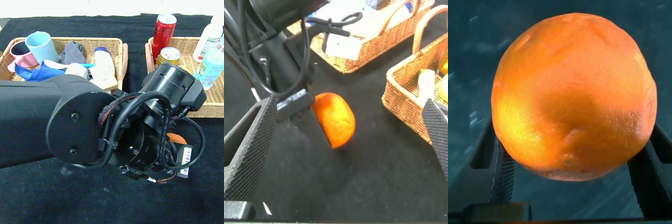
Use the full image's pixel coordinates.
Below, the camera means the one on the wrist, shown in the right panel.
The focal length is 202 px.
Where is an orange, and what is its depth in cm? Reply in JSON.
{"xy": [574, 94], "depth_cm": 5.6}
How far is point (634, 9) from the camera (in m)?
0.183
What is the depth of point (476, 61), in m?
0.137
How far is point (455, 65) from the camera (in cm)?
13.1
